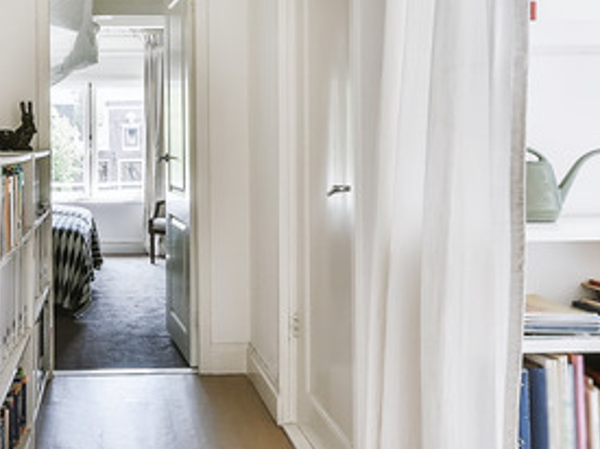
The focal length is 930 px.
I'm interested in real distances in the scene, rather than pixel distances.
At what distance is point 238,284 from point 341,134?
72.4 inches

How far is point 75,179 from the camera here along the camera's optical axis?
11.1 meters

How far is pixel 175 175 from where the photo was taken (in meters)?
5.63

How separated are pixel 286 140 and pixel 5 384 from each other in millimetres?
1770

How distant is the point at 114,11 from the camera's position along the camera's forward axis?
817cm

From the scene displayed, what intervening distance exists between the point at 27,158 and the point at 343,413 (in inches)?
55.0

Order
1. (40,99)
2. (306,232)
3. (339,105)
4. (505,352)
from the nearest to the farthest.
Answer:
(505,352) < (339,105) < (306,232) < (40,99)

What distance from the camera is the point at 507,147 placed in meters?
1.79

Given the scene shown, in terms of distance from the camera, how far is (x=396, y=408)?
209 centimetres

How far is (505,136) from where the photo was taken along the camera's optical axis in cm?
180

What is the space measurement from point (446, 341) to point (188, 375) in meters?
3.15

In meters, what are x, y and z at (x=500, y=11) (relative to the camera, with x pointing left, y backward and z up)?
(-0.34, -1.81, 0.37)

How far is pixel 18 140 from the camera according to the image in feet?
12.4

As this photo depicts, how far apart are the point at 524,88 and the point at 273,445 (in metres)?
2.30

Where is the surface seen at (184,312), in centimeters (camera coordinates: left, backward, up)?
(65, -521, -50)

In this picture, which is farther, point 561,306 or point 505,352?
point 561,306

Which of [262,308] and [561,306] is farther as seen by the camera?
[262,308]

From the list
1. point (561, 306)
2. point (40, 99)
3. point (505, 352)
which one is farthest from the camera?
point (40, 99)

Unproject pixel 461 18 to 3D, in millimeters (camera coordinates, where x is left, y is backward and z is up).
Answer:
(-283, -1871, 378)

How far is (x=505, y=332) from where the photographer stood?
183 cm

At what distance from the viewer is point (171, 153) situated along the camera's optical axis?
5.77m

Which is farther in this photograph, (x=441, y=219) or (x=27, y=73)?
(x=27, y=73)

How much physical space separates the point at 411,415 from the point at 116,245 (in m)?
8.90
